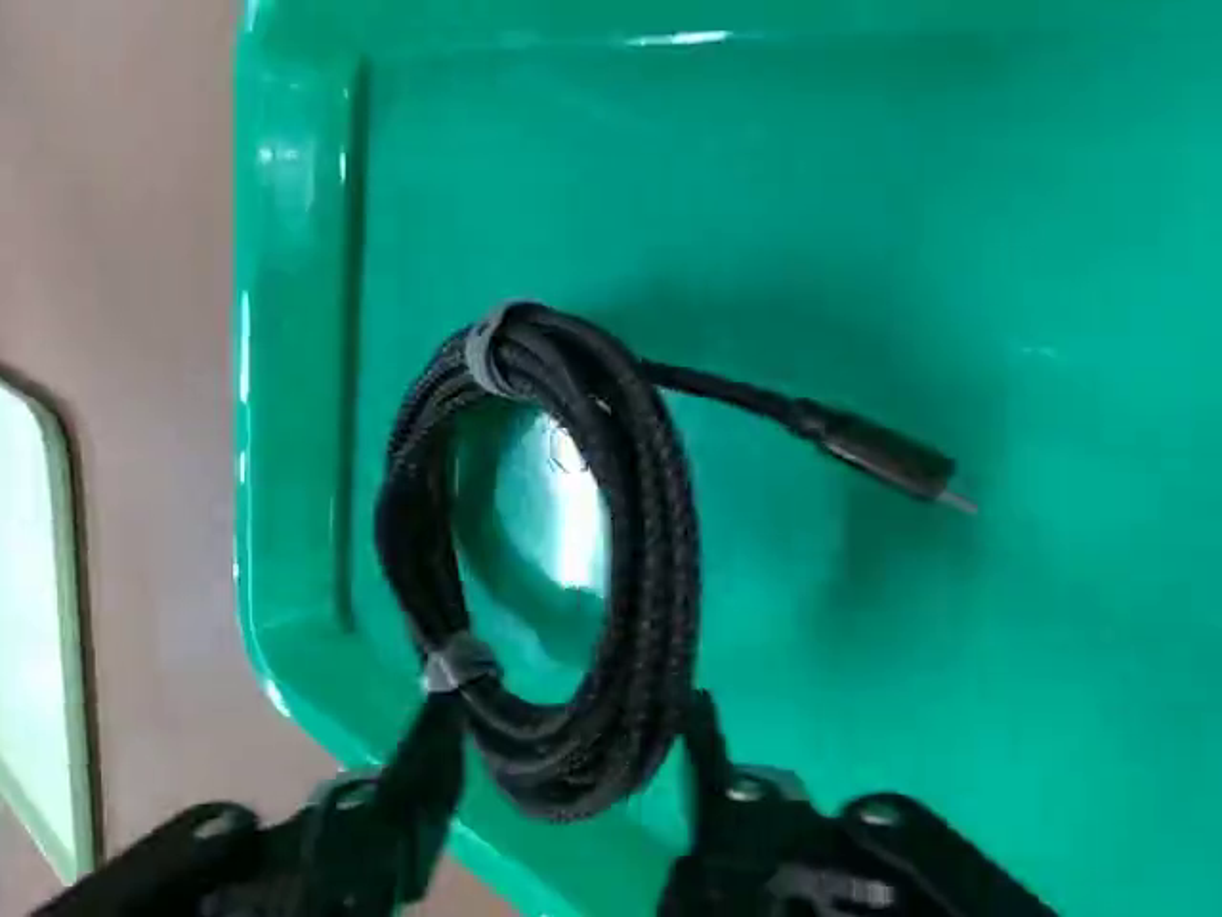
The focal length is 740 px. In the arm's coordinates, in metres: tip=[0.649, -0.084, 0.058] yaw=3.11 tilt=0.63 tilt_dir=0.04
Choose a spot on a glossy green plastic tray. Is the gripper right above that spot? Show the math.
Glossy green plastic tray: pixel (285, 384)
Where the gripper would land: (573, 720)
Error right in the image ≈ -0.161 m
Error up in the image ≈ 0.065 m
Image right, in the arm's axes = (cos(yaw), sin(yaw)) = (cos(3.11), sin(3.11)) = (-1.000, 0.032)
Image up, in the arm's axes = (-sin(yaw), cos(yaw)) = (-0.032, -1.000)
Move = error right × image right + error up × image up = -0.161 × (-1.000, 0.032) + 0.065 × (-0.032, -1.000) = (0.159, -0.070) m
Goal = tip + move = (0.649, -0.084) + (0.159, -0.070) = (0.808, -0.154) m
Distance to move = √(0.159² + (-0.070)²) = 0.174 m
Lined up (within 0.02 m)? 0.174 ≥ 0.02, so no
